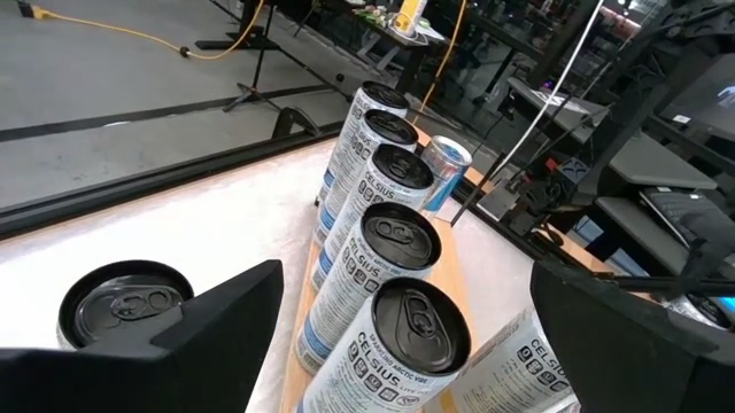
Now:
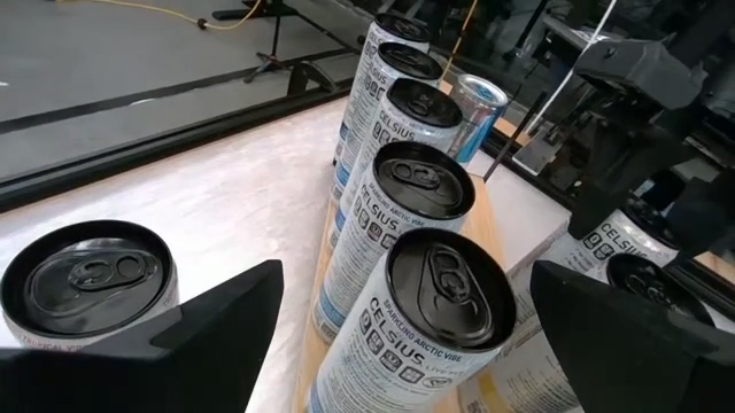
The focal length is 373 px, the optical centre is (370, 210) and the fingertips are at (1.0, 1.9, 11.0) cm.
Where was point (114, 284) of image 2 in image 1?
[148, 314]
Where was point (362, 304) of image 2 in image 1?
[350, 337]
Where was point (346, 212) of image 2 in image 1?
[333, 257]
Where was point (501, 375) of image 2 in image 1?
[458, 393]
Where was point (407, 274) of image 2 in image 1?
[387, 314]
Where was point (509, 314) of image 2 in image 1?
[465, 347]
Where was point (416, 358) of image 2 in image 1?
[393, 380]
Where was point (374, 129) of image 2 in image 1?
[360, 185]
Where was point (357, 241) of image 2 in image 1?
[344, 283]
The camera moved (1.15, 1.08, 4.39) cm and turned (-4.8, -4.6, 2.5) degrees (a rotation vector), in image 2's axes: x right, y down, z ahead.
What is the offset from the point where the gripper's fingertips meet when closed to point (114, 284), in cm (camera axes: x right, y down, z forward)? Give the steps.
Match in image 1: (148, 314)
Lens distortion: small
With the camera's turn undone = (148, 314) rotated by (4.8, 4.6, -2.5) degrees = (194, 286)
Parallax in x = 194 - 114 = 80 px
Pixels from centre = 194 - 370 = -176 px
Depth = (focal length × move right - pixels from centre × move ahead) / parallax = (373 × 1.15 - (-176) × 4.39) / 80 = (428.95 - (-772.64)) / 80 = 1201.59 / 80 = 15.0 cm
Right of the camera = (x - centre x) × depth / focal length = (114 - 370) × 15.0 / 373 = -10.3 cm
Down from the camera = (y - centre y) × depth / focal length = (284 - 210) × 15.0 / 373 = 3.0 cm
From the fingertips = (right, down, depth) - fingertips = (-10.3, 3.0, 15.0) - (1.0, 1.9, 11.0) = (-11.3, 1.1, 4.0) cm
Would closing now pinch that exact spot? no
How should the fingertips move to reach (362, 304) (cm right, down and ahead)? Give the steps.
Match in image 1: (350, 337)
Lens distortion: small
With the camera's turn undone = (350, 337) rotated by (4.8, 4.6, -2.5) degrees = (385, 303)
Parallax in x = 385 - 362 = 23 px
Pixels from centre = 385 - 370 = 15 px
Depth = (focal length × move right - pixels from centre × move ahead) / parallax = (373 × 1.15 - 15 × 4.39) / 23 = (428.95 - 65.85) / 23 = 363.1 / 23 = 15.8 cm
Right of the camera = (x - centre x) × depth / focal length = (362 - 370) × 15.8 / 373 = -0.3 cm
Down from the camera = (y - centre y) × depth / focal length = (304 - 210) × 15.8 / 373 = 4.0 cm
From the fingertips = (right, down, depth) - fingertips = (-0.3, 4.0, 15.8) - (1.0, 1.9, 11.0) = (-1.3, 2.1, 4.8) cm
Would closing now pinch that exact spot? no
